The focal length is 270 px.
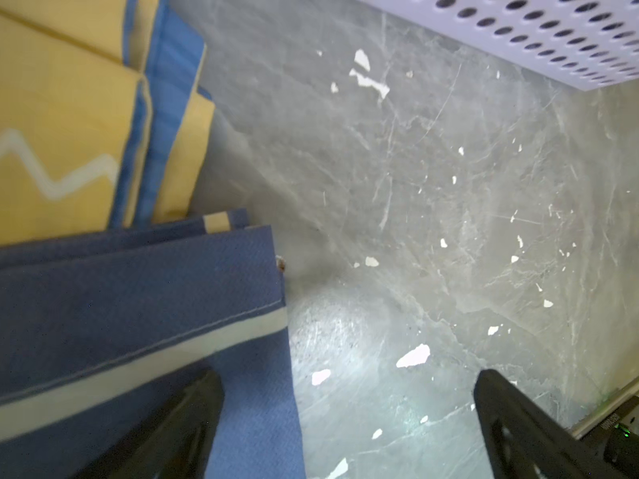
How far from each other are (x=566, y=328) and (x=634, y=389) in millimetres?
238

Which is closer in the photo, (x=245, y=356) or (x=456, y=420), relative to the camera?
(x=245, y=356)

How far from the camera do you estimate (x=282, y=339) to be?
0.359 ft

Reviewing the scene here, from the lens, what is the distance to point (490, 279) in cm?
18.7

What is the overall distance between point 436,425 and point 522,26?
0.758 ft

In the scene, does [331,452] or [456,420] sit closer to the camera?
[331,452]

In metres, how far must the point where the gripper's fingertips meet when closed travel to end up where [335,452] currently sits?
0.078

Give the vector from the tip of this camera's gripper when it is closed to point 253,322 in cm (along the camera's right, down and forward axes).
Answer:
(-3.4, -1.9, 0.7)

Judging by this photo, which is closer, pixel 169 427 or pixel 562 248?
pixel 169 427

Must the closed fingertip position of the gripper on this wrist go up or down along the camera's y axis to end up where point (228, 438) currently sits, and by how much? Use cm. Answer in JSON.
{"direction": "down", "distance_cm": 2.0}

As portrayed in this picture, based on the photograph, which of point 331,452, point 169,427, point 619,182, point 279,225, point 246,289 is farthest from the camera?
point 619,182

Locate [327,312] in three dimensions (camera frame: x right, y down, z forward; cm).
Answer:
(0.5, 3.4, 13.5)

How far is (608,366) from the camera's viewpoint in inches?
11.65

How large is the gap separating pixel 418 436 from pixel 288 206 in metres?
0.163

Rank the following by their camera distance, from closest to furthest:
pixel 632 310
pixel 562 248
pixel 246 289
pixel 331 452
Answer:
1. pixel 246 289
2. pixel 331 452
3. pixel 562 248
4. pixel 632 310

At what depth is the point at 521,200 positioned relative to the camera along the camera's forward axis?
7.58 inches

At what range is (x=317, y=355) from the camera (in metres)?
0.136

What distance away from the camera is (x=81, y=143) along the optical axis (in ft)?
0.245

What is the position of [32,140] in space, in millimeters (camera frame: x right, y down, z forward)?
(-70, -23, 73)

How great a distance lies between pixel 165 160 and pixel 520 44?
0.196 meters

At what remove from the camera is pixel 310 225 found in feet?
0.417

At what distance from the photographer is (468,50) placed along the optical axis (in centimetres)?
15.6

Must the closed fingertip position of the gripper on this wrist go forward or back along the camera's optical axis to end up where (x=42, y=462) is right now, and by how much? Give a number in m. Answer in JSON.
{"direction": "back", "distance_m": 0.018}

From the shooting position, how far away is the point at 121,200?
0.082 metres

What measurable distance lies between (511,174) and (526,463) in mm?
174

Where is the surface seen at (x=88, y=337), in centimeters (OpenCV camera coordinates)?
(-6.2, 2.5, 7.9)

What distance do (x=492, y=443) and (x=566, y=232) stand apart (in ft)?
0.766
